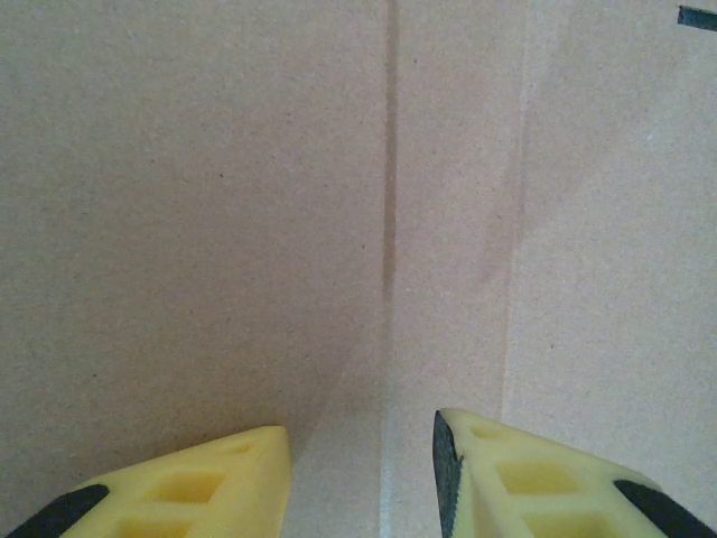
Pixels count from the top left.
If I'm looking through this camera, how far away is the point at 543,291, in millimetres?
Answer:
approximately 120 mm
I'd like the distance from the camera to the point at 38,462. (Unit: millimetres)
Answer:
approximately 77 mm
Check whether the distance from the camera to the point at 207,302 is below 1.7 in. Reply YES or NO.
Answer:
NO
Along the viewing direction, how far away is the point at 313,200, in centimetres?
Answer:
approximately 8.8 cm
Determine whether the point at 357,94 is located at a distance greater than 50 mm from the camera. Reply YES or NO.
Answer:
YES
